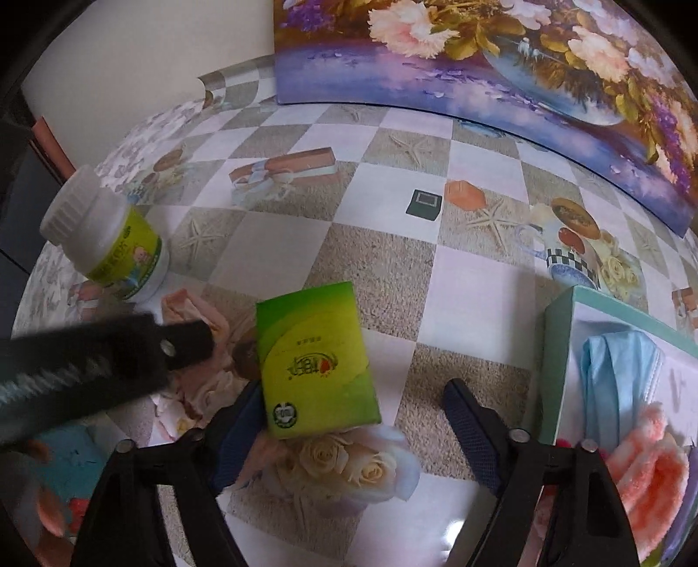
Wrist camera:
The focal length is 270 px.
How wide is the green tissue pack @ (313, 361), for grasping purposes?
Answer:
About 4.5cm
Estimate the distance from the camera to the green tissue pack @ (313, 361).
Answer:
About 10.6cm
